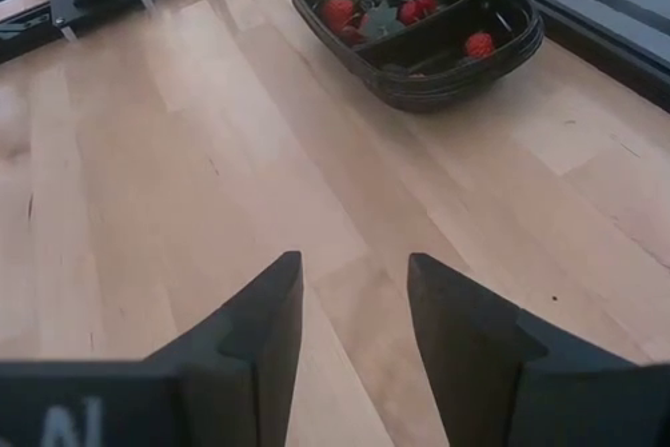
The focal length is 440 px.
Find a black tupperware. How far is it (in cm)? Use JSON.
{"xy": [487, 7], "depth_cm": 37.8}
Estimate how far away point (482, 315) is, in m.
0.072
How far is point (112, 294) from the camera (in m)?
0.313
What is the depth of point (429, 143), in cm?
33.9
